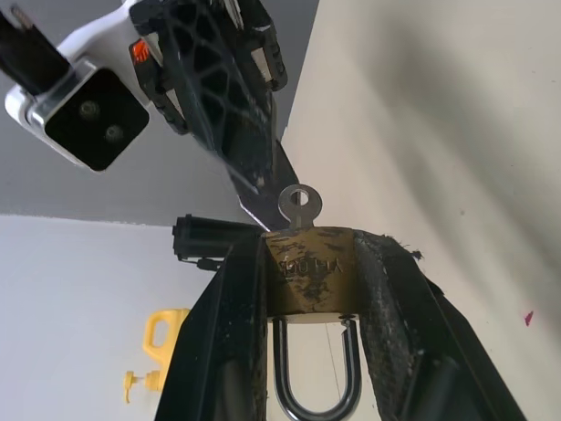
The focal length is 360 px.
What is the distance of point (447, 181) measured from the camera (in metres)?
0.202

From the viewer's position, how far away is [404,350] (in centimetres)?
6.1

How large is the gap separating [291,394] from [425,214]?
160mm

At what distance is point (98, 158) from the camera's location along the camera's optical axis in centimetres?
18.0

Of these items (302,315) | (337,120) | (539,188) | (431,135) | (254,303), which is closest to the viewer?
(254,303)

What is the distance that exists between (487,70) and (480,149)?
3.9cm

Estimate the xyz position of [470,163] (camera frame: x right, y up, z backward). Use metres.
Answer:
(0.099, 0.025, -0.186)

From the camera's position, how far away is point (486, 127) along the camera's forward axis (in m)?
0.175

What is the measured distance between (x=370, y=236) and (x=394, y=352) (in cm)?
3.0

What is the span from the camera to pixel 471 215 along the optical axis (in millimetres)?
183

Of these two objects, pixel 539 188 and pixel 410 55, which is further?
pixel 410 55

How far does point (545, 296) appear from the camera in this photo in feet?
0.462

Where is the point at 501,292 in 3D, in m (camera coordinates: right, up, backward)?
(0.100, -0.037, -0.161)

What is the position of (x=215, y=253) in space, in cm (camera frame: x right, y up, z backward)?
(-10.7, -7.1, -59.6)

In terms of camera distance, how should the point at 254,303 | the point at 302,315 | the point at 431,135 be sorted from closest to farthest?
the point at 254,303, the point at 302,315, the point at 431,135

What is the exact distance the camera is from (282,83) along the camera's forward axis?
17.3 centimetres

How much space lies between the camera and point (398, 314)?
0.063m

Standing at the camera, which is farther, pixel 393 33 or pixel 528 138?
pixel 393 33

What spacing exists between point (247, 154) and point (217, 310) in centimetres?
5.2

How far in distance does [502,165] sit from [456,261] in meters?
0.055

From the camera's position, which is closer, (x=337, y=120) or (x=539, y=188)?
(x=539, y=188)

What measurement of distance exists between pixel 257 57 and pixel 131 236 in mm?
867

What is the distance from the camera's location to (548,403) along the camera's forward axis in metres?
0.137
